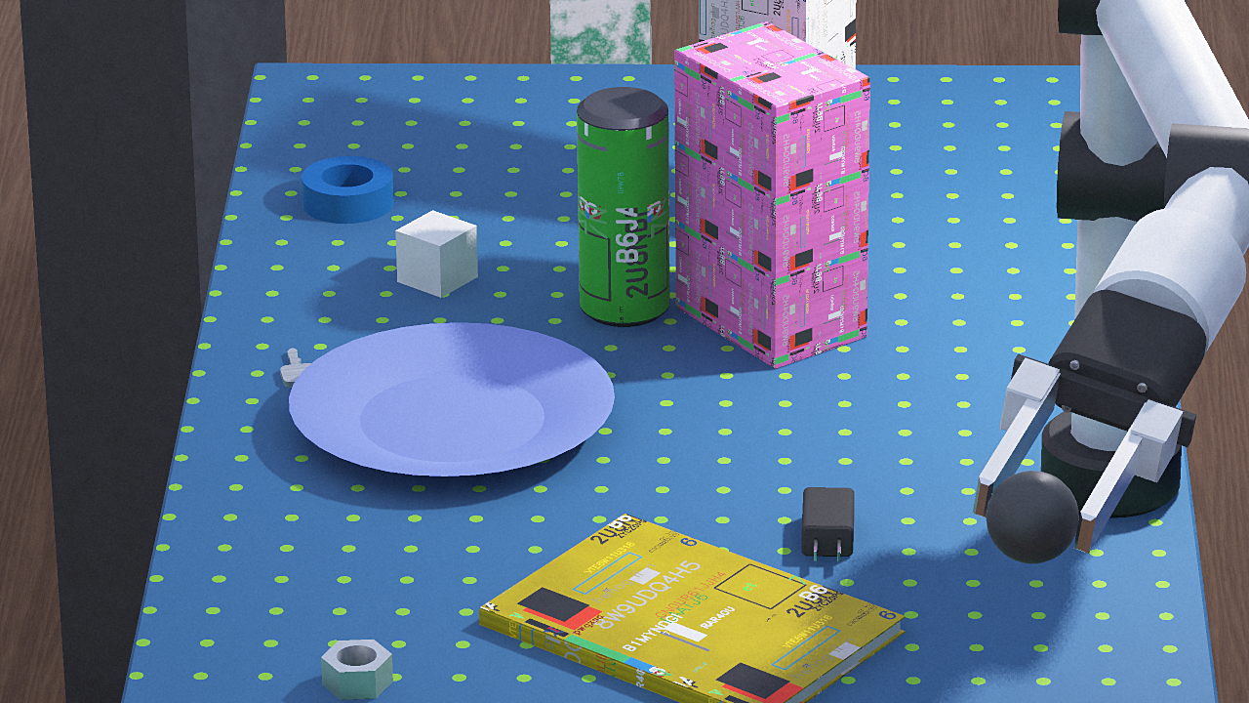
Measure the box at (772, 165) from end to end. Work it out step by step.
Actual size ≈ 19.8 cm
Opposite edges: (772, 24), (772, 366)
Size in the image = 366 - 24 = 342 px
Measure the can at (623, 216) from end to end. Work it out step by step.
Actual size ≈ 14.1 cm
Opposite edges: (622, 87), (625, 326)
Size in the image = √((625 - 622)² + (326 - 87)²) = 239 px
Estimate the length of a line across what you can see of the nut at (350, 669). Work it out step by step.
Actual size ≈ 3.6 cm
Opposite edges: (322, 671), (391, 668)
Size in the image = √((391 - 322)² + (671 - 668)²) = 69 px
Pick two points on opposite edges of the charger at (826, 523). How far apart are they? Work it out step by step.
Actual size ≈ 2.7 cm
Opposite edges: (803, 523), (853, 524)
Size in the image = √((853 - 803)² + (524 - 523)²) = 50 px
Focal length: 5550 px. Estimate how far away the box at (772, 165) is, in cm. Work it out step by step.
Distance from the camera = focal length × actual size / size in the image = 5550 × 19.8 / 342 = 321.3 cm
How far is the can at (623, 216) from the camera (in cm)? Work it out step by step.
Distance from the camera = focal length × actual size / size in the image = 5550 × 14.1 / 239 = 327.4 cm
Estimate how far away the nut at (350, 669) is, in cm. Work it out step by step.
Distance from the camera = focal length × actual size / size in the image = 5550 × 3.6 / 69 = 289.6 cm
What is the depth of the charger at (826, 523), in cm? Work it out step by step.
Distance from the camera = focal length × actual size / size in the image = 5550 × 2.7 / 50 = 299.7 cm
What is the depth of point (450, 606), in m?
2.967
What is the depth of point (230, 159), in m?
4.563
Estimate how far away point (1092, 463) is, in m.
3.031
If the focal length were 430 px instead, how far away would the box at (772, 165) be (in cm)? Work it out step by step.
Distance from the camera = focal length × actual size / size in the image = 430 × 19.8 / 342 = 24.9 cm
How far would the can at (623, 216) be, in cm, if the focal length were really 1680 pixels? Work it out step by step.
Distance from the camera = focal length × actual size / size in the image = 1680 × 14.1 / 239 = 99.1 cm
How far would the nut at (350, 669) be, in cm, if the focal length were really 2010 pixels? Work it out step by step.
Distance from the camera = focal length × actual size / size in the image = 2010 × 3.6 / 69 = 104.9 cm
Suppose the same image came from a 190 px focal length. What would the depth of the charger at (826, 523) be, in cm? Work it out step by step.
Distance from the camera = focal length × actual size / size in the image = 190 × 2.7 / 50 = 10.3 cm
